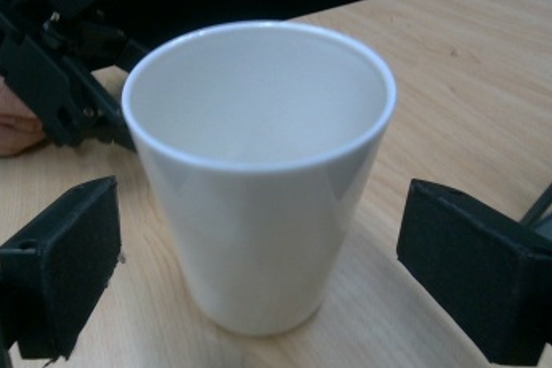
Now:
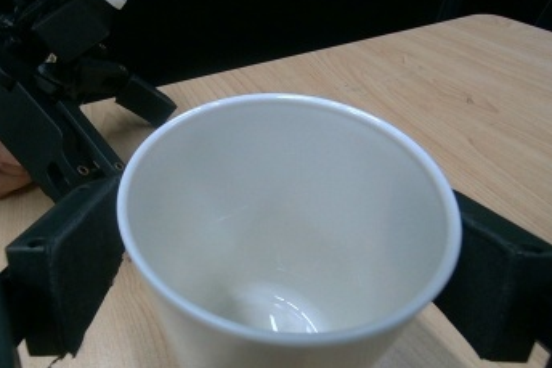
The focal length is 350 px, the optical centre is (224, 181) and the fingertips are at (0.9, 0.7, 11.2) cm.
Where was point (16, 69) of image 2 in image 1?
[24, 25]
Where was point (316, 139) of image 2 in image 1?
[290, 65]
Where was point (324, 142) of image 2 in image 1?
[297, 67]
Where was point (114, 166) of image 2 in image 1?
[116, 112]
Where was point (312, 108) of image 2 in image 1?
[287, 33]
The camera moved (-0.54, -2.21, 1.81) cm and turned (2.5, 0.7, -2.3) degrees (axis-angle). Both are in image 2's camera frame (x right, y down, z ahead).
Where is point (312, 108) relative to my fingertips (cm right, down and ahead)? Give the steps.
In image 1: (287, 33)
Lens distortion: small
Corrected for the turn = (287, 33) rotated by (-2.5, -0.7, 2.3) degrees = (287, 53)
Shift in y = 53 − 108 = -55 px
Pixels from centre = 53 − 181 = -128 px
Depth = (focal length × move down − pixels from centre × move ahead) ÷ shift = (350 × (-2.21) − (-128) × 1.81) ÷ (-55) = (-773.5 − (-231.68)) ÷ (-55) = -541.82 ÷ (-55) = 9.9 cm
Right of the camera = (x − centre x) × depth ÷ focal length = (312 − 224) × 9.9 ÷ 350 = 2.5 cm
Down from the camera = (y − centre y) × depth ÷ focal length = (108 − 181) × 9.9 ÷ 350 = -2.1 cm
From the fingertips = (right, down, depth) − fingertips = (2.5, -2.1, 9.9) − (0.9, 0.7, 11.2) = (1.6, -2.8, -1.3) cm
Would the fingertips close on that exact spot? no
